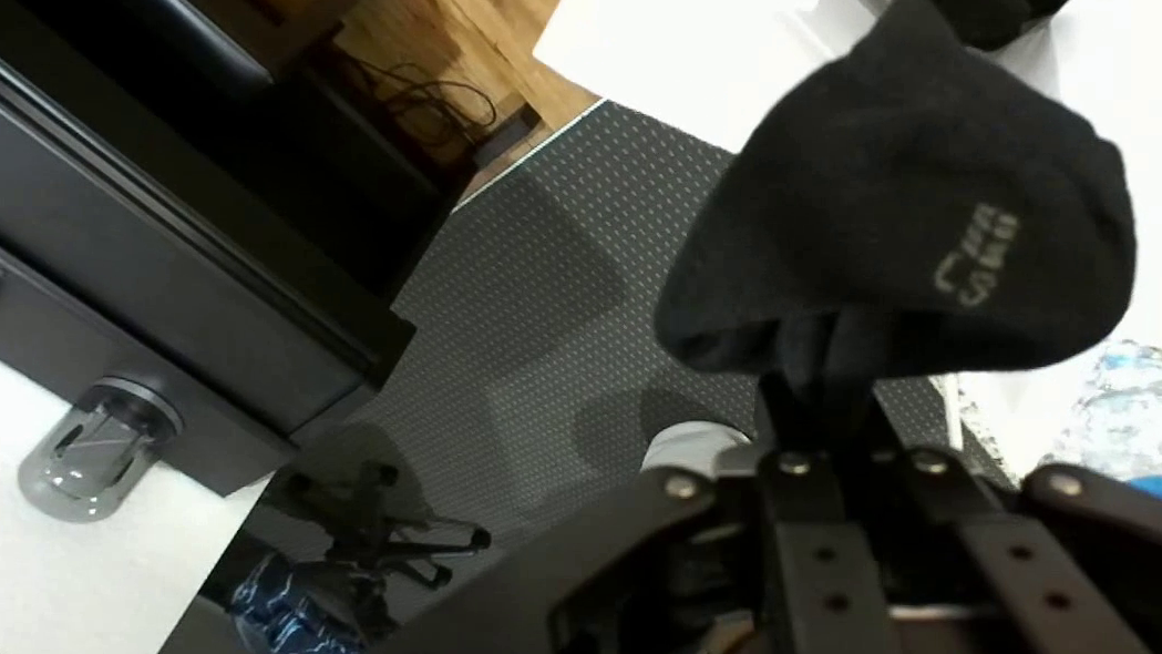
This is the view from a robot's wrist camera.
The black cloth at 903,202 less wide than 4 centimetres? Reply YES or NO. NO.
